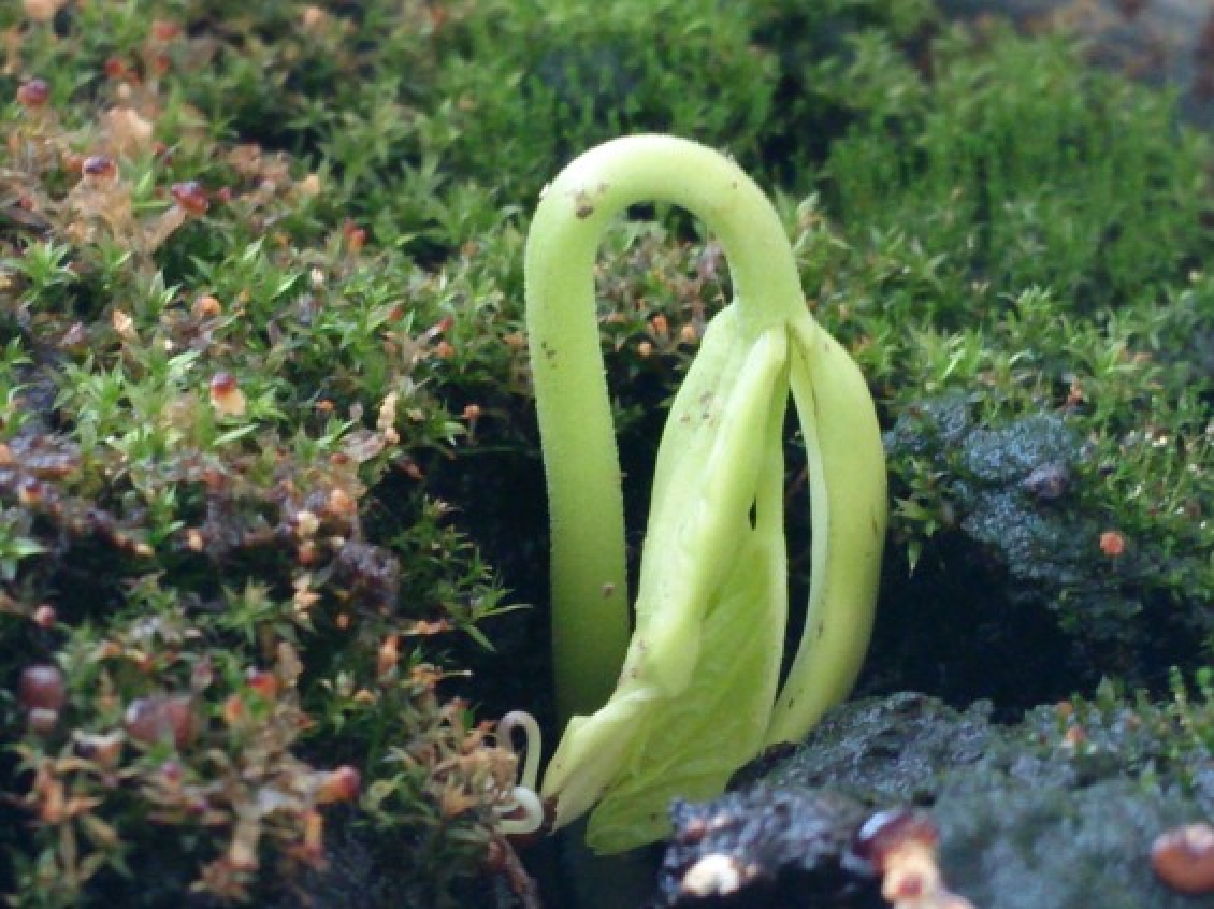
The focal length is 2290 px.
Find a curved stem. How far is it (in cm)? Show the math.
Position in the image: (585, 368)
Edges: (559, 712), (667, 136)
Size in pixels = √((667 − 559)² + (712 − 136)²) = 586 px
True size ≈ 3.1 cm
Distance = focal length × true size ÷ size in pixels = 2290 × 3.1 ÷ 586 = 12.1 cm
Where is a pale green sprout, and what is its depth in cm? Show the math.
Position in the image: (695, 503)
Edges: (662, 832), (688, 142)
Size in pixels = √((688 − 662)² + (832 − 142)²) = 690 px
True size ≈ 3.7 cm
Distance = focal length × true size ÷ size in pixels = 2290 × 3.7 ÷ 690 = 12.3 cm
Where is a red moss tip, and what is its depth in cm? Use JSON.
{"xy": [894, 834], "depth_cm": 10.3}
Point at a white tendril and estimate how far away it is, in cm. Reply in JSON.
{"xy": [527, 781], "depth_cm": 11.8}
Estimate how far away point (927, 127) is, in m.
0.164
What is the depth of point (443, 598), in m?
0.120
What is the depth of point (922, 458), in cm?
12.8
